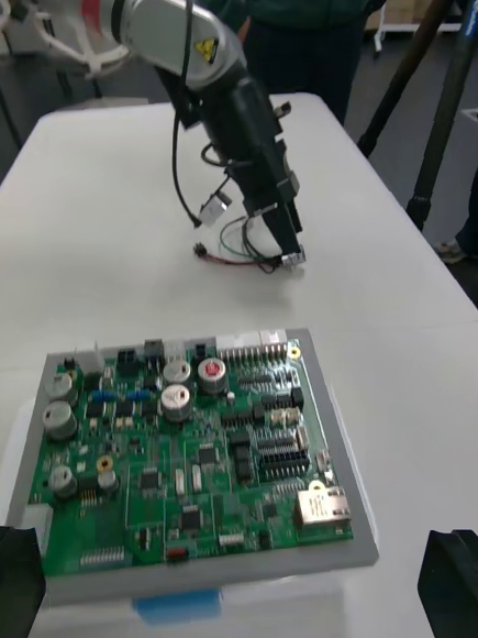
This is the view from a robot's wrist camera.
distance camera to the spot at pixel x=90, y=232 ... 699 millimetres
depth at the spot at pixel x=455, y=587 ... 83 millimetres
shallower of the spot at pixel x=402, y=277 and the spot at pixel x=19, y=228 ... the spot at pixel x=402, y=277
greater camera distance (the spot at pixel x=165, y=435, the spot at pixel x=476, y=352) ... the spot at pixel x=476, y=352
est. distance the spot at pixel x=455, y=587 to the spot at pixel x=19, y=228 ... 783 millimetres
camera depth of the spot at pixel x=436, y=572 ... 92 millimetres
